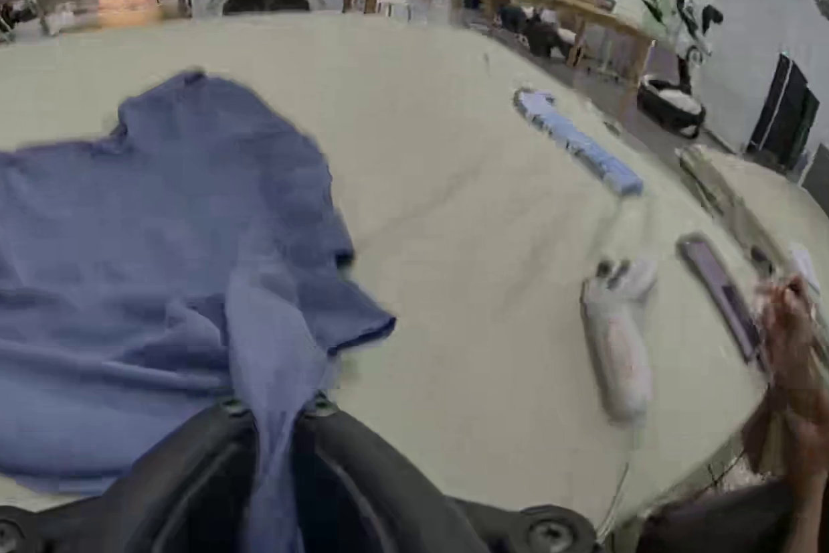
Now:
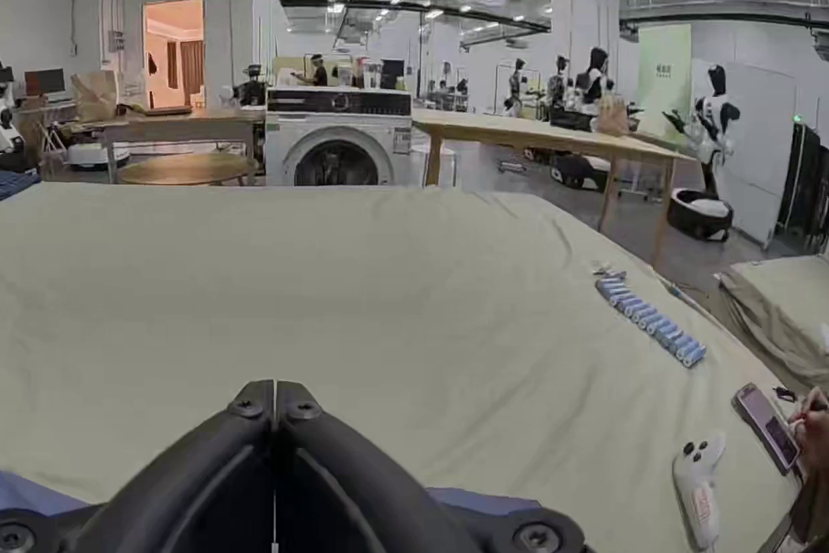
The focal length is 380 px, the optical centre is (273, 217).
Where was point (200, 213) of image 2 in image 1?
[100, 44]
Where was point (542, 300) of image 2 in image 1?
[438, 100]
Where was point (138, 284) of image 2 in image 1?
[16, 104]
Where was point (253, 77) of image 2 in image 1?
out of view
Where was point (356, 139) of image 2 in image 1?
out of view
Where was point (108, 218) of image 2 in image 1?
[14, 64]
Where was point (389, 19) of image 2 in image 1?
out of view
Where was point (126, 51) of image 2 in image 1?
out of view
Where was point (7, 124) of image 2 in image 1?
out of view
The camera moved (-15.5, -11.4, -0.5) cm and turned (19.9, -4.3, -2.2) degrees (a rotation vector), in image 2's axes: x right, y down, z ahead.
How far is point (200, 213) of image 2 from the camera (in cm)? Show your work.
Same point in image 1: (100, 44)
Lens distortion: too large to triangulate
Depth by eye ≈ 89.2 cm
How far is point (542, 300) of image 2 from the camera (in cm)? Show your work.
Same point in image 1: (438, 100)
Lens distortion: too large to triangulate
Depth by eye ≈ 49.7 cm
